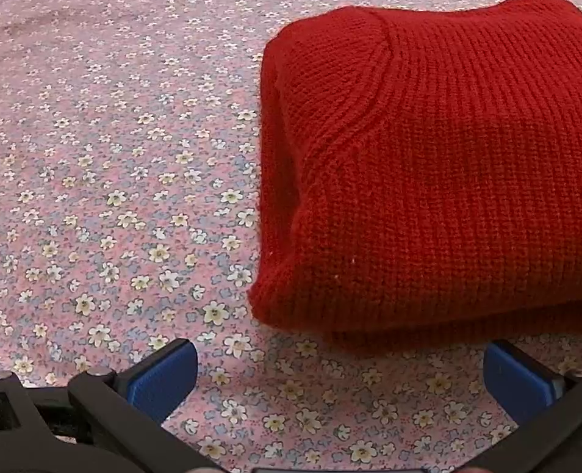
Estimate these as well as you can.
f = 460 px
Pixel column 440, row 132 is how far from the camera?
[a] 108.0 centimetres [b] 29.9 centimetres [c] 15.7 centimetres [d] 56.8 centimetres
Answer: c
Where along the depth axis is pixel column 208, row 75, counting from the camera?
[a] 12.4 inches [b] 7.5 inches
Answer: a
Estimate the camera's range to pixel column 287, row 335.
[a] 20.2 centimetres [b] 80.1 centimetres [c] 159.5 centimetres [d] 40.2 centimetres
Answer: a
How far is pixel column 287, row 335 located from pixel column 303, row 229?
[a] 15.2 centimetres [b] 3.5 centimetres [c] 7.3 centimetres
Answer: c
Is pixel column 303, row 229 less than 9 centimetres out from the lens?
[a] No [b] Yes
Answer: a
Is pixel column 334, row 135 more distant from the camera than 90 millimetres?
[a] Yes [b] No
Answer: a
